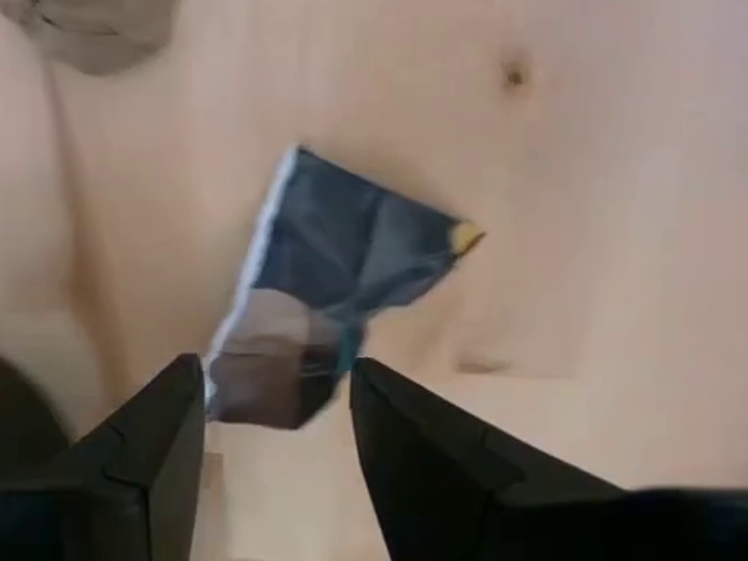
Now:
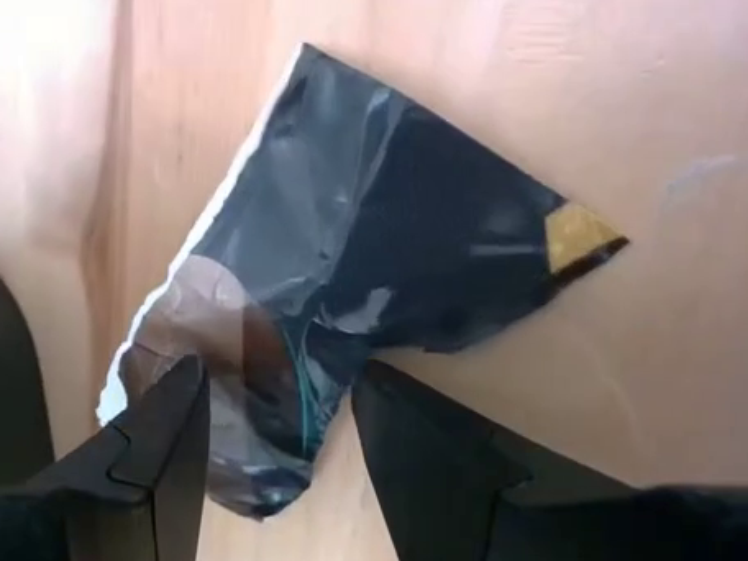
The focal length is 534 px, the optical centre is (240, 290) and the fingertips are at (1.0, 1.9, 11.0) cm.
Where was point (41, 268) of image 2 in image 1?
[28, 327]
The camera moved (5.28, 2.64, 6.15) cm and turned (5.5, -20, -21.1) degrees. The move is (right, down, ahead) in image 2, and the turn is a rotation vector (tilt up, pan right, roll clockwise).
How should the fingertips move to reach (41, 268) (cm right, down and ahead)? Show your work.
Match in image 1: (28, 327)
Lens distortion: small
Corrected for the turn = (28, 327) rotated by (-5.5, 20, 21.1) degrees = (212, 333)
Shift in x = 212 − 41 = 171 px
Pixels from centre = 212 − 240 = -28 px
Depth = (focal length × move right − pixels from centre × move ahead) ÷ shift = (534 × 5.28 − (-28) × 6.15) ÷ 171 = (2819.52 − (-172.2)) ÷ 171 = 2991.72 ÷ 171 = 17.5 cm
Right of the camera = (x − centre x) × depth ÷ focal length = (41 − 240) × 17.5 ÷ 534 = -6.5 cm
Down from the camera = (y − centre y) × depth ÷ focal length = (268 − 290) × 17.5 ÷ 534 = -0.7 cm
From the fingertips = (right, down, depth) − fingertips = (-6.5, -0.7, 17.5) − (1.0, 1.9, 11.0) = (-7.5, -2.6, 6.5) cm
Would the fingertips close on that exact spot? no
